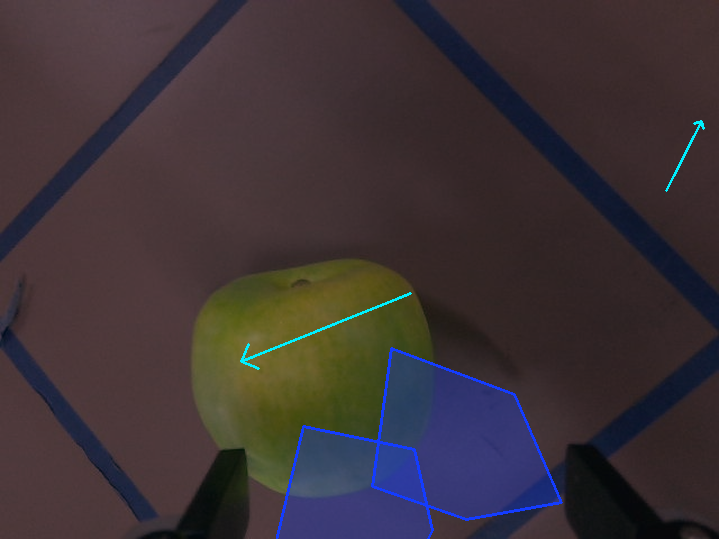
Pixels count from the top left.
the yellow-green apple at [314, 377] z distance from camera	14cm
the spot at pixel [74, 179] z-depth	23cm
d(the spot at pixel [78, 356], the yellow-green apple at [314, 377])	14cm
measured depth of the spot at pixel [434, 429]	21cm
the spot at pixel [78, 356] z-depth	23cm
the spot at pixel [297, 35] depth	22cm
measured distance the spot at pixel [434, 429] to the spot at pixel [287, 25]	18cm
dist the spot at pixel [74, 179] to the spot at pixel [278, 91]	10cm
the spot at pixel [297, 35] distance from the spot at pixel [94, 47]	9cm
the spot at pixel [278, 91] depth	22cm
